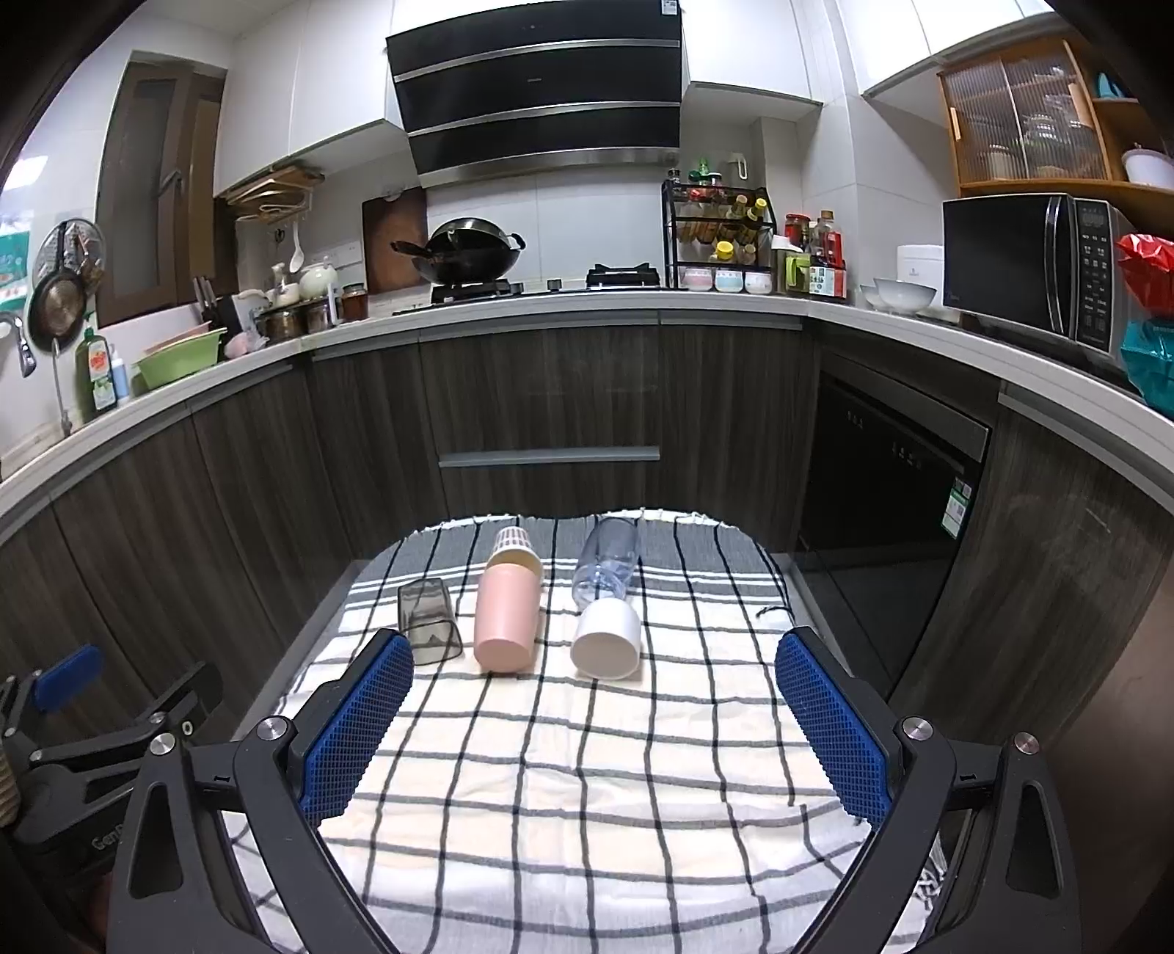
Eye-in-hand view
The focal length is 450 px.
In reality, the white cup seen at column 605, row 647 is 6 cm wide.
In terms of distance to the camera, between the pink cup seen at column 511, row 588 and the cloth the larger belongs to the pink cup.
In reality, the pink cup seen at column 511, row 588 is 7 cm wide.
Comparing the white cup seen at column 605, row 647 with the spice rack seen at column 674, row 194, the nearer to the camera is the white cup.
